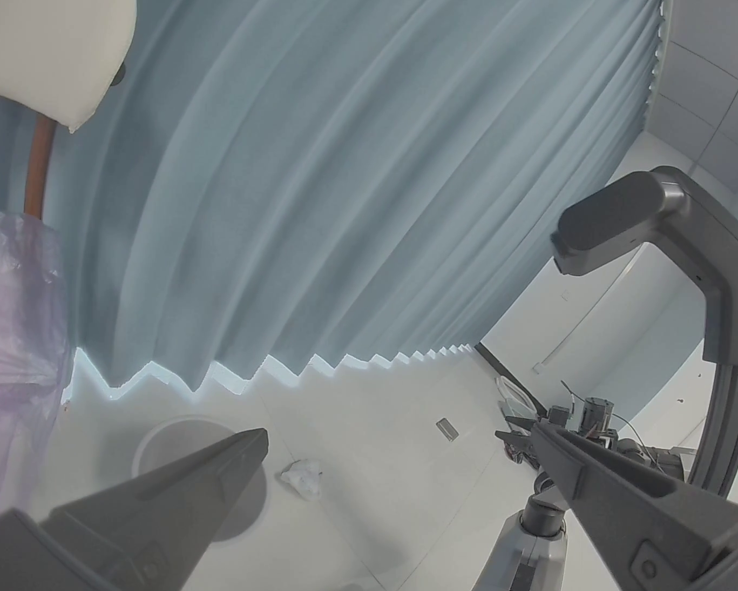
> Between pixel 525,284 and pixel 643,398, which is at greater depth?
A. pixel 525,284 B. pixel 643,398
A
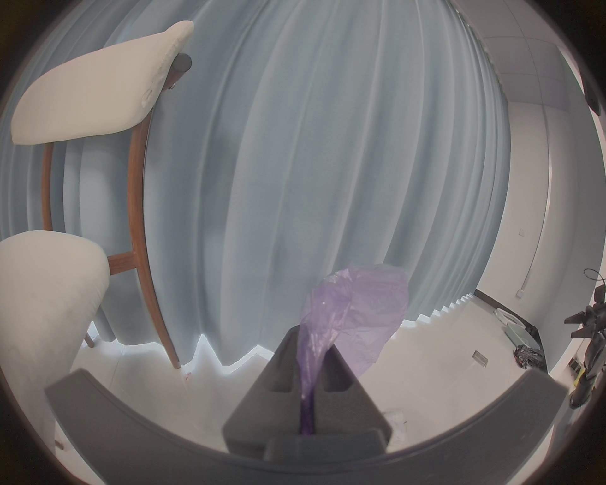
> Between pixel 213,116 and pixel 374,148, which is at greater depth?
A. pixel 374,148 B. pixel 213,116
A
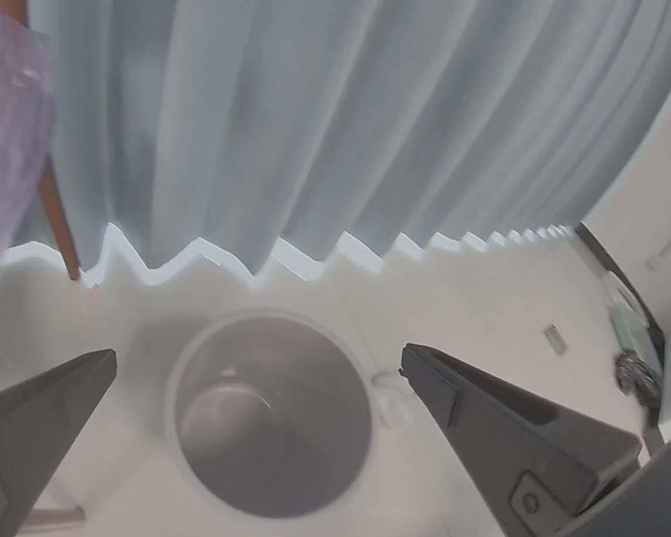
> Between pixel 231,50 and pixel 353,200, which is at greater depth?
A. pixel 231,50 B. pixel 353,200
B
